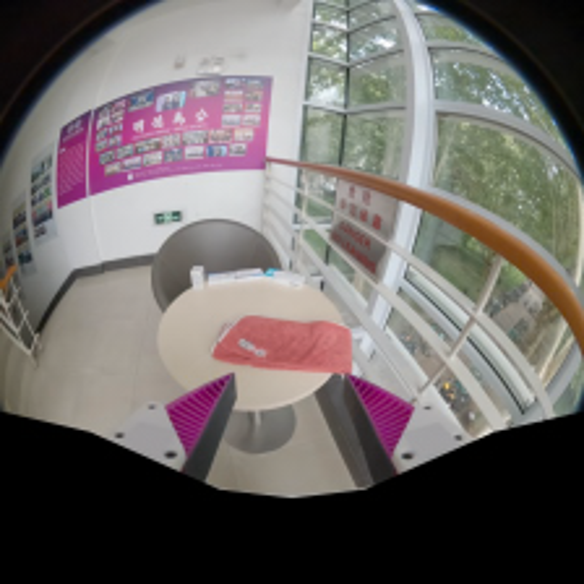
1. Which has the lower depth value, the curved wooden handrail at x=449, y=209 or the grey chair at x=209, y=256?
the curved wooden handrail
2. Please report the distance between the lens and the round white table at x=209, y=348. Answer in cm.
59.6 cm
3. how long is the pink towel at x=288, y=342
Answer in cm.
36.2 cm
4. What's the camera depth reading for the pink towel at x=288, y=342? Answer in cm.
61.7 cm
